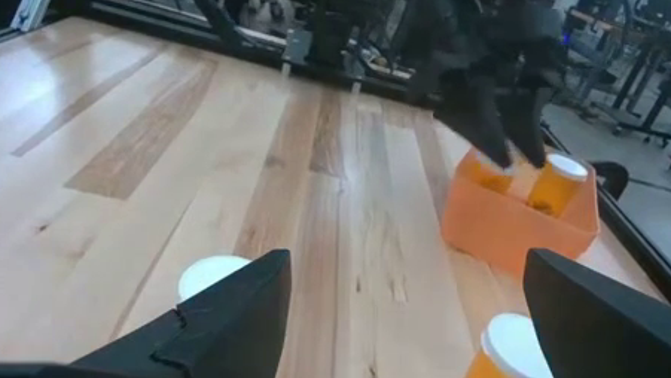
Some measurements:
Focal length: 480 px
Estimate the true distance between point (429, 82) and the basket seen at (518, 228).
Roughly 14.5 cm.
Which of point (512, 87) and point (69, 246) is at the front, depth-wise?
Point (69, 246).
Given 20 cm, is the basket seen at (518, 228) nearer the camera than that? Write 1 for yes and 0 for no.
0
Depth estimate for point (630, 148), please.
Roughly 450.8 cm.
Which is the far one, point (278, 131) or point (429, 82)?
Point (278, 131).
